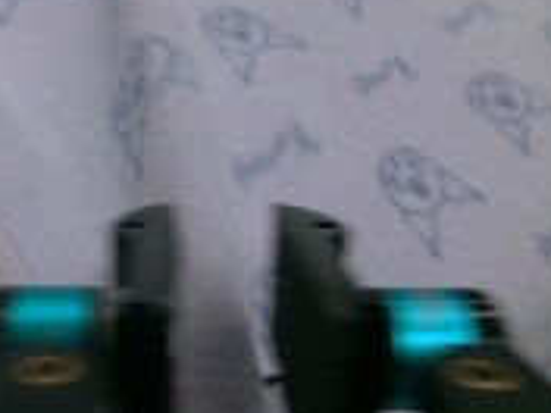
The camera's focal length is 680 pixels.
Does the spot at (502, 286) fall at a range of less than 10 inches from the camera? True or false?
true

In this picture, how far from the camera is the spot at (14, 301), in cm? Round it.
7 centimeters

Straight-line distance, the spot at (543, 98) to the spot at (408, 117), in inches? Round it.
2 inches

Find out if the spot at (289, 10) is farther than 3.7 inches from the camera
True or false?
true

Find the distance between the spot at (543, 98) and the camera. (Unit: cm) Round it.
21 centimeters

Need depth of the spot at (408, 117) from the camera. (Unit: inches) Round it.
7 inches

